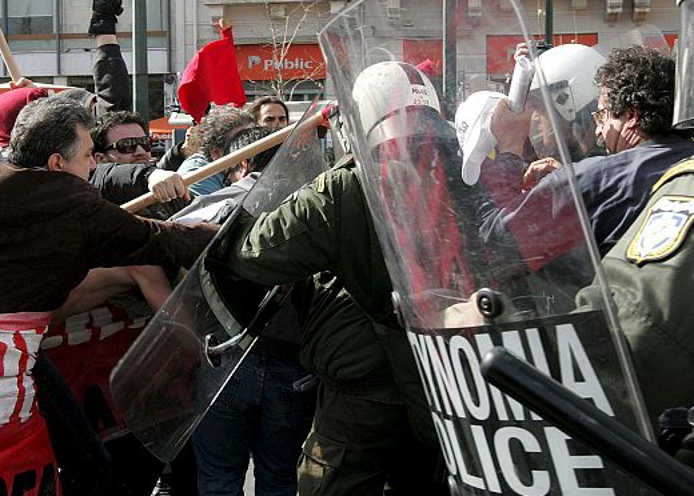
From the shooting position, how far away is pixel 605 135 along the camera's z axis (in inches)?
135

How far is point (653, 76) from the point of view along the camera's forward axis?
3.29m

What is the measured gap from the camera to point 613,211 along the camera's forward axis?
117 inches

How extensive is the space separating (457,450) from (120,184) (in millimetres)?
2870

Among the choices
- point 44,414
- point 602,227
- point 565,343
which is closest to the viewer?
point 565,343

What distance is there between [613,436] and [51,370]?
102 inches

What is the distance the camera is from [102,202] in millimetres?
3423

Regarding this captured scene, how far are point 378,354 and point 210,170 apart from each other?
1001 mm

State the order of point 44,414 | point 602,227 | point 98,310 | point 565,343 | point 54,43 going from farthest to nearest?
point 54,43, point 98,310, point 44,414, point 602,227, point 565,343

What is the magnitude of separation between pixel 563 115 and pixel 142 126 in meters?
3.33

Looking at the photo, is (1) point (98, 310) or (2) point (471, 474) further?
(1) point (98, 310)

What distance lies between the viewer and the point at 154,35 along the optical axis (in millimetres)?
29527

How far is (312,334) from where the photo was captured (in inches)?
134

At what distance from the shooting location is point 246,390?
376 cm

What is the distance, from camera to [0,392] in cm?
336

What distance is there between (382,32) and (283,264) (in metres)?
1.09

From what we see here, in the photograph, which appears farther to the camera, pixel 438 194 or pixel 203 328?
pixel 203 328

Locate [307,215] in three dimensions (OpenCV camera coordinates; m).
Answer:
(-0.10, -0.08, 2.99)

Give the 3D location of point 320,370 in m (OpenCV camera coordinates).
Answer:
(-0.07, 0.35, 3.37)

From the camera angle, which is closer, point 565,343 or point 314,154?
point 565,343

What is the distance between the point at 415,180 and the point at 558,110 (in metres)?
0.26

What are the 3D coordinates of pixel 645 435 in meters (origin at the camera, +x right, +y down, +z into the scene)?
(0.41, 0.26, 1.64)

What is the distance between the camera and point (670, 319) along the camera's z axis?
1750 mm
